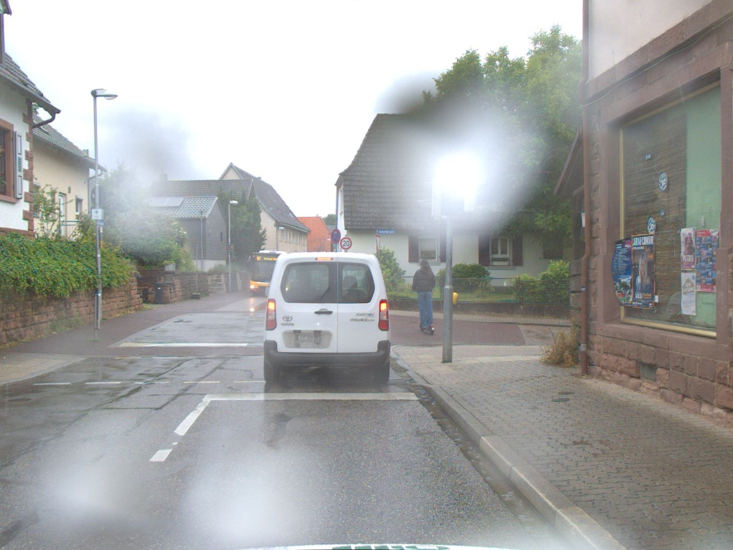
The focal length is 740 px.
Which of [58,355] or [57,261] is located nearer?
[58,355]

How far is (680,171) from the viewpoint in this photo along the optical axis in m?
8.09

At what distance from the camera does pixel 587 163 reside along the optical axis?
9754 millimetres

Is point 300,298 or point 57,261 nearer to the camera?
point 300,298

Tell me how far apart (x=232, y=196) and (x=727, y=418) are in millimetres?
58669

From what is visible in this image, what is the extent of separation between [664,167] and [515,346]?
25.5 ft

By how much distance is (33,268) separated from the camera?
640 inches

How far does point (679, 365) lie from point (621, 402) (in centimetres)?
68

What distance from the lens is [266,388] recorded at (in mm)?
9858

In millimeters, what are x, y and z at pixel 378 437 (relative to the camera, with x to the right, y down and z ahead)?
(156, 2051, 9836)

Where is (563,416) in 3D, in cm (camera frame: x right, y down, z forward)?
(193, 132, 729)

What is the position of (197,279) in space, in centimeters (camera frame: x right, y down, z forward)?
(-962, 26, 4190)

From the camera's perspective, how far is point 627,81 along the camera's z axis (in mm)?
8880

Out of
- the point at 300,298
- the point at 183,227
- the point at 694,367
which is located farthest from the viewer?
the point at 183,227

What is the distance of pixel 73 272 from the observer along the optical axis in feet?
61.8

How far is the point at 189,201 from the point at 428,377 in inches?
1886

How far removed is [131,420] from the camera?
25.1ft

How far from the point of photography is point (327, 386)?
995cm

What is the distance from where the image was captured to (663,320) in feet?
28.1

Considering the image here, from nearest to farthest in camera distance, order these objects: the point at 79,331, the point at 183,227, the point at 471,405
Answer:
1. the point at 471,405
2. the point at 79,331
3. the point at 183,227

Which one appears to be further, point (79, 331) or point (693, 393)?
point (79, 331)

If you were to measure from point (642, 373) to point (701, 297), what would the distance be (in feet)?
3.99

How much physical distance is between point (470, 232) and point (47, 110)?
21135 millimetres
